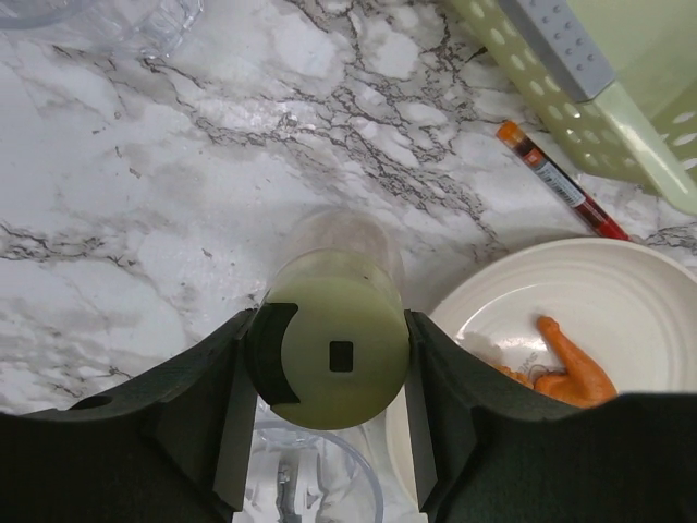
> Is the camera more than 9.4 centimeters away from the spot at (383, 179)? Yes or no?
yes
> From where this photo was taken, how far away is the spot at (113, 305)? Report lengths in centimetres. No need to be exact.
23 centimeters
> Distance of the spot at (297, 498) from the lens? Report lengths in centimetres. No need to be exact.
24 centimeters
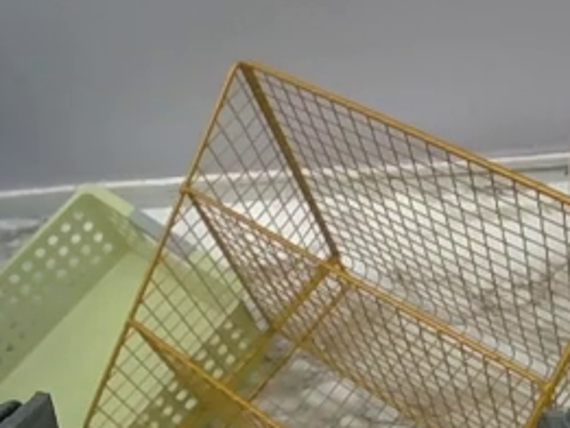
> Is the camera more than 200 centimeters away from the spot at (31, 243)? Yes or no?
no
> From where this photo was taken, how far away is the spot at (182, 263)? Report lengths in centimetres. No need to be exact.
67 centimeters
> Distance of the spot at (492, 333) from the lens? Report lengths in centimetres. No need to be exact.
62 centimeters
